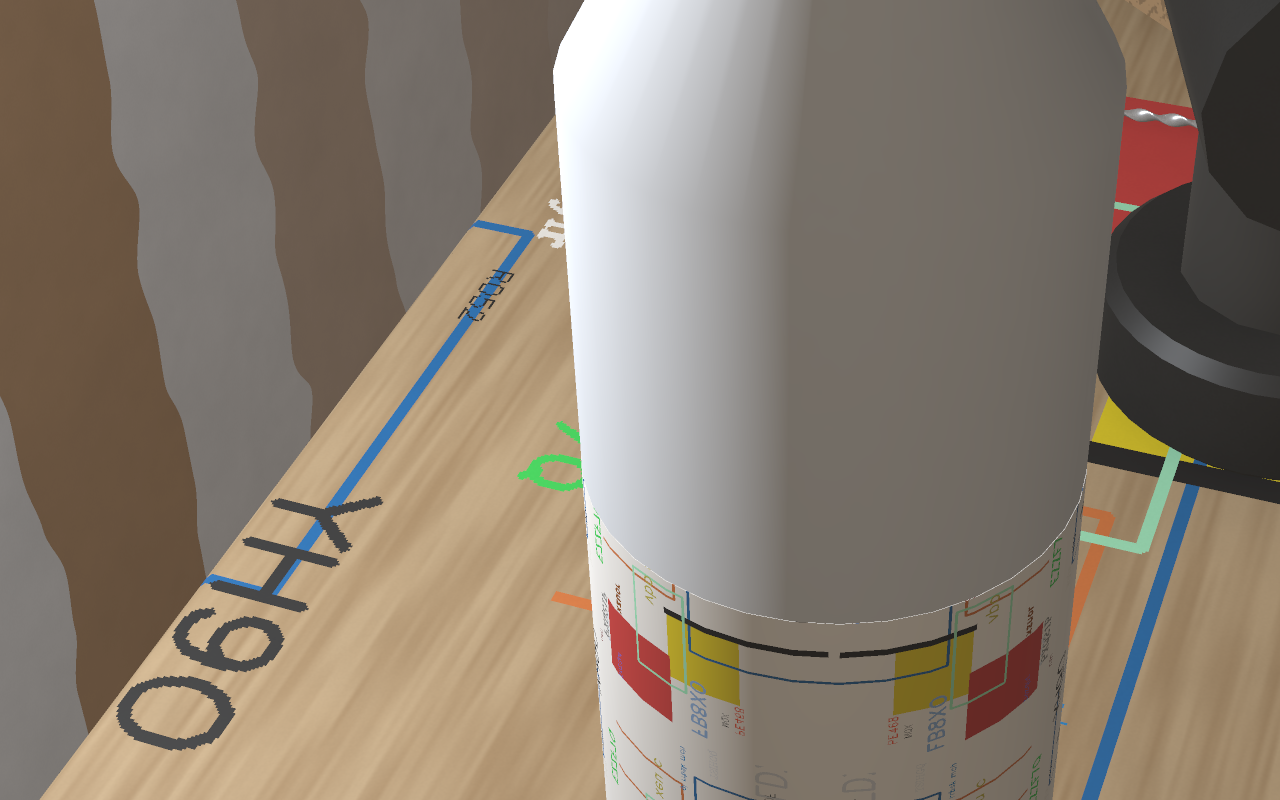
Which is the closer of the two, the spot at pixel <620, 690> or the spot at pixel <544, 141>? the spot at pixel <620, 690>
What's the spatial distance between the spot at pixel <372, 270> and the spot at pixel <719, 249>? 40.5in
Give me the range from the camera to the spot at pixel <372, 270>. 53.5in
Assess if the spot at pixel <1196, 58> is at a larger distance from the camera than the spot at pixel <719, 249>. yes
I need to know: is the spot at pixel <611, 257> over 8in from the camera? yes
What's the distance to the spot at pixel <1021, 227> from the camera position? 13.6in
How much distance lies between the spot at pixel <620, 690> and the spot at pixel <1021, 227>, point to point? 5.0in
